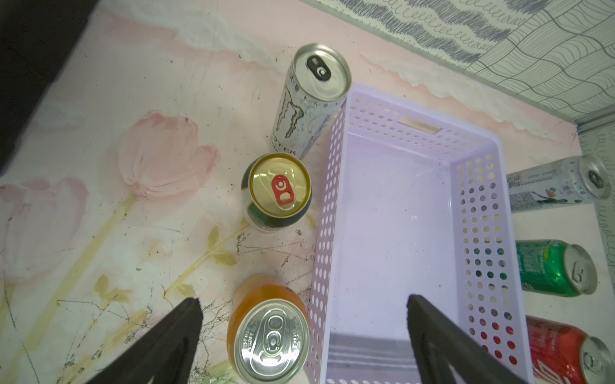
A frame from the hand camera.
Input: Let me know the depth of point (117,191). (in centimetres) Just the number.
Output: 25.0
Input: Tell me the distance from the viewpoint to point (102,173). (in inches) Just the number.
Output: 9.8
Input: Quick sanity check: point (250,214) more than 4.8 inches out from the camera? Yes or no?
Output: Yes.
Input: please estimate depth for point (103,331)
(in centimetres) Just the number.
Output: 21.8
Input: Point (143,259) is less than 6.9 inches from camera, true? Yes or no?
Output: No.
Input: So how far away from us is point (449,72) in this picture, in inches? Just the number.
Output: 18.3
